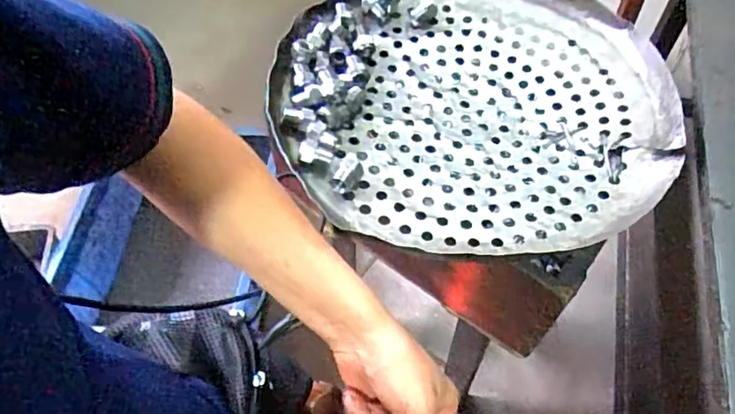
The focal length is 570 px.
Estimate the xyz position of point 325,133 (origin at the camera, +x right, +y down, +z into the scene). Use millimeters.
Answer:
(-37, -65, 525)

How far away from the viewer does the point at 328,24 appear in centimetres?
60.8

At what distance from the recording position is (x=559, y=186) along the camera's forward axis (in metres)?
0.517

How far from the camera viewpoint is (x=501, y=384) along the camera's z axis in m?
0.971

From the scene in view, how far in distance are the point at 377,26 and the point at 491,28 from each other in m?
0.129

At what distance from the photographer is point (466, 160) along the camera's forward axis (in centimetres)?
54.8

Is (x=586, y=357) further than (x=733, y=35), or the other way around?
(x=586, y=357)

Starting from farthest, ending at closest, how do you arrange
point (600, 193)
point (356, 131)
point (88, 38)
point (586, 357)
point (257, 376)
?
point (586, 357)
point (356, 131)
point (600, 193)
point (257, 376)
point (88, 38)

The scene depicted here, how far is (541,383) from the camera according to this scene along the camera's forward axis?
97.5 centimetres

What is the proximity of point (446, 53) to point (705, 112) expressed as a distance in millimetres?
273

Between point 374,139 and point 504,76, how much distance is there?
0.574 ft

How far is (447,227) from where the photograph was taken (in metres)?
0.486

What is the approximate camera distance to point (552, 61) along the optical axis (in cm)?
61.7

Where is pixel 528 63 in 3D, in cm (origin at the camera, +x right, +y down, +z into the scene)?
(17.9, -15.8, 62.1)

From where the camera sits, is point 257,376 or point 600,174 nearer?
point 257,376

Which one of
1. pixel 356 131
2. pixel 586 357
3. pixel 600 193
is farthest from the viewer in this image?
pixel 586 357

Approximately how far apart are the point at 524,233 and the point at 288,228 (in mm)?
213

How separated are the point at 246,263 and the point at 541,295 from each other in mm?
259

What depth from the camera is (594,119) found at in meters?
0.564

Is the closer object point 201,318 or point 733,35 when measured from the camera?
point 201,318

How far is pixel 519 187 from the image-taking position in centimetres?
52.4

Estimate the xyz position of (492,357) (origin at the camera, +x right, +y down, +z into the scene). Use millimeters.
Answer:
(220, 265, 964)

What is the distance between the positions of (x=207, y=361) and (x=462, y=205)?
25.1 cm
